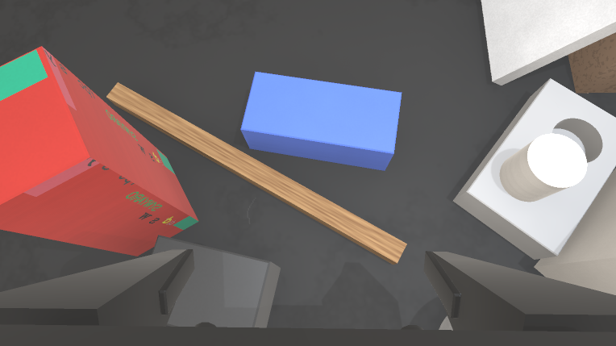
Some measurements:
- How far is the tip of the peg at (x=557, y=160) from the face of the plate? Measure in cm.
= 2.6
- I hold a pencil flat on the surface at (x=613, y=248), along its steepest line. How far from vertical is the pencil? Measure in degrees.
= 0
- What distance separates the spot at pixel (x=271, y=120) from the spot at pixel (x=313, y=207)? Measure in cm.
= 4.8
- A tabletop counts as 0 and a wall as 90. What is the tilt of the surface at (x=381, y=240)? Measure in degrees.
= 0
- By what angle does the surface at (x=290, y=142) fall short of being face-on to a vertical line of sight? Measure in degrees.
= 90
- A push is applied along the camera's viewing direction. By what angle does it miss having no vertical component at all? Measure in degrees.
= 73
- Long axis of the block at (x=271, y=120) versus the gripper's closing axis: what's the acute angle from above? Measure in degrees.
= 10
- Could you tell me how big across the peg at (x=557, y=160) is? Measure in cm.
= 2.3
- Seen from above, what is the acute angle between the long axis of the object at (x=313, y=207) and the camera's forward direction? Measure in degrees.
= 55
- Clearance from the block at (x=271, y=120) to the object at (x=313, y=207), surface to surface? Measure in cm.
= 0.6
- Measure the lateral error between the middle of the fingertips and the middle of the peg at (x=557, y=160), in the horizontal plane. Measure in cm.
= 10.9
